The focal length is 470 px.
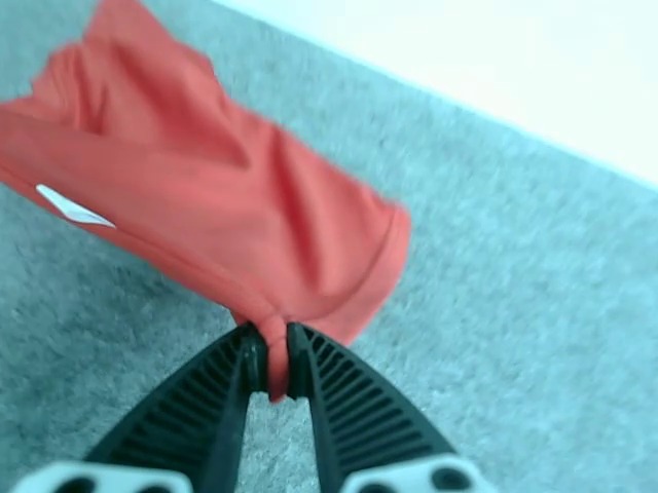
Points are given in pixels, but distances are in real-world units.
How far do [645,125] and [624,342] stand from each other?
0.194 m

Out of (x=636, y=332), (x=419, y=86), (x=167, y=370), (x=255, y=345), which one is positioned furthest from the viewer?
(x=419, y=86)

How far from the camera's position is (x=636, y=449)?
0.973ft

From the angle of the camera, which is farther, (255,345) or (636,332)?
(636,332)

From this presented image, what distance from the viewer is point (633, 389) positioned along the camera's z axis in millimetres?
319

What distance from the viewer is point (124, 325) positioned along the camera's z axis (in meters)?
0.287

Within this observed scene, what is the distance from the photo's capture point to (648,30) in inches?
13.93

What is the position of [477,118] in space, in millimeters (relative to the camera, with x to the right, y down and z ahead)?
(149, -117, 450)

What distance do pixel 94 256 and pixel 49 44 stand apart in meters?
0.229

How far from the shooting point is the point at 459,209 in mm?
383

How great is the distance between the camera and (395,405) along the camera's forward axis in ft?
0.311

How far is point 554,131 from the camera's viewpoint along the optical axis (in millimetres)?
439

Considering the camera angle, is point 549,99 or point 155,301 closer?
point 155,301

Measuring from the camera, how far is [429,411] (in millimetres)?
289

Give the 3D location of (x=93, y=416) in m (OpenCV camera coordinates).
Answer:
(-0.125, 0.096, 0.256)

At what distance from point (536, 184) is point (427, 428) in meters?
0.377

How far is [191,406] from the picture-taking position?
94mm

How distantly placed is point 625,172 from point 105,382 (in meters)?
0.464

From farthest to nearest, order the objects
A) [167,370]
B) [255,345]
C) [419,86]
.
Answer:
[419,86], [167,370], [255,345]

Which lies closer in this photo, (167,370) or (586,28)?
(167,370)

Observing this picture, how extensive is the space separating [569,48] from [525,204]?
132mm

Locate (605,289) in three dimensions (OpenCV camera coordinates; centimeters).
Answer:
(21.9, 3.8, 36.3)

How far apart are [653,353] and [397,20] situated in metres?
0.342
